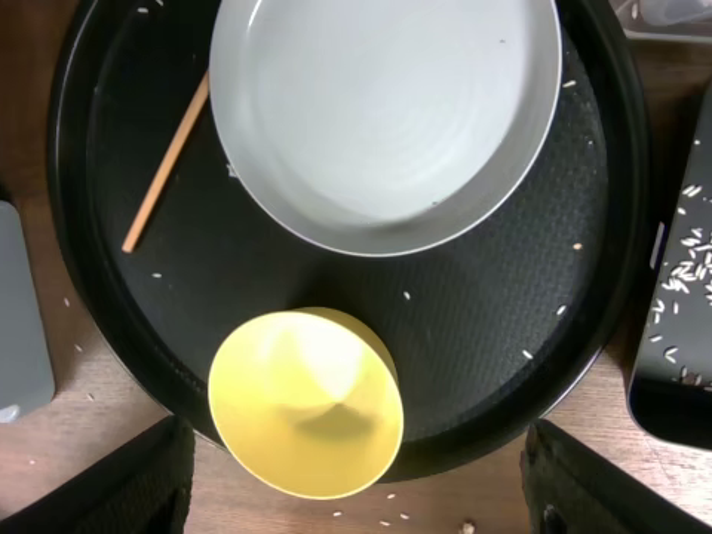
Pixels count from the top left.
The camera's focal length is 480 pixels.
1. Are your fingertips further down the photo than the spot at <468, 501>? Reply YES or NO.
NO
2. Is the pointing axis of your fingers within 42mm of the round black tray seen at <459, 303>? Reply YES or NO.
NO
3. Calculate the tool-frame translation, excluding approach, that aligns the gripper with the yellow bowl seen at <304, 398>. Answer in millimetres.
left: 35mm, down: 144mm
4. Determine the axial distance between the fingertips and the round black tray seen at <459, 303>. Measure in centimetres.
18.1cm
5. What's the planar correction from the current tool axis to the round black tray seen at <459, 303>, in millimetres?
right: 61mm, down: 69mm
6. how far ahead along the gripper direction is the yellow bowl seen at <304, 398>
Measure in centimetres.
18.6cm
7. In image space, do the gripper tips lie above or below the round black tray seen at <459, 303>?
below
